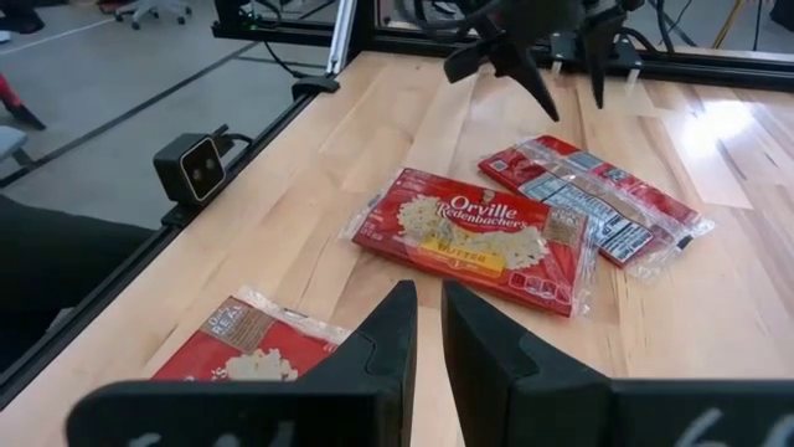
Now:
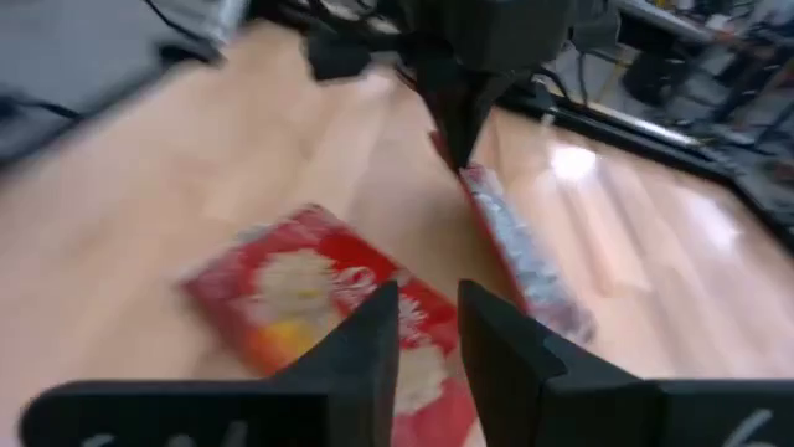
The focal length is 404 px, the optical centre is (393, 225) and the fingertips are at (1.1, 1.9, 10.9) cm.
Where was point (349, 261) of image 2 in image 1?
[448, 195]
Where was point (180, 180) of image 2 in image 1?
[322, 173]
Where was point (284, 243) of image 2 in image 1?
[401, 196]
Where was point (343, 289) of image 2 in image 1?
[454, 211]
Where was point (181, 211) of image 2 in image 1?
[328, 191]
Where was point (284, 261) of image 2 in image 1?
[406, 207]
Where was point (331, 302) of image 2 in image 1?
[451, 220]
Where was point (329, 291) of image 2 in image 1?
[446, 215]
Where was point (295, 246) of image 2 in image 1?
[409, 196]
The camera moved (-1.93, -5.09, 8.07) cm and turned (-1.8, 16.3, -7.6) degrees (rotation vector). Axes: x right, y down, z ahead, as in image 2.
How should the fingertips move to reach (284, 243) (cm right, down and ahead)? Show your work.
Same point in image 1: (401, 196)
Lens distortion: small
Corrected for the turn = (401, 196) rotated by (1.8, -16.3, 7.6) degrees = (289, 175)
Disparity in y = 175 - 243 = -68 px
Pixels from centre = 175 - 225 = -50 px
Depth = (focal length * move down - pixels from centre * move ahead) / disparity = (404 * (-5.09) - (-50) * 8.07) / (-68) = (-2056.36 - (-403.5)) / (-68) = -1652.86 / (-68) = 24.3 cm
Right of the camera = (x - centre x) * depth / focal length = (284 - 393) * 24.3 / 404 = -6.6 cm
Down from the camera = (y - centre y) * depth / focal length = (243 - 225) * 24.3 / 404 = 1.1 cm
Offset = (right, down, depth) - fingertips = (-6.6, 1.1, 24.3) - (1.1, 1.9, 10.9) = (-7.7, -0.8, 13.4) cm
Would closing now pinch that exact spot? no
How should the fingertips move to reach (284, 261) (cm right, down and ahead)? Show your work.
Same point in image 1: (406, 207)
Lens distortion: small
Corrected for the turn = (406, 207) rotated by (1.8, -16.3, 7.6) degrees = (292, 188)
Disparity in y = 188 - 261 = -73 px
Pixels from centre = 188 - 225 = -37 px
Depth = (focal length * move down - pixels from centre * move ahead) / disparity = (404 * (-5.09) - (-37) * 8.07) / (-73) = (-2056.36 - (-298.59)) / (-73) = -1757.77 / (-73) = 24.1 cm
Right of the camera = (x - centre x) * depth / focal length = (284 - 393) * 24.1 / 404 = -6.5 cm
Down from the camera = (y - centre y) * depth / focal length = (261 - 225) * 24.1 / 404 = 2.1 cm
Offset = (right, down, depth) - fingertips = (-6.5, 2.1, 24.1) - (1.1, 1.9, 10.9) = (-7.6, 0.2, 13.2) cm
Would closing now pinch that exact spot? no
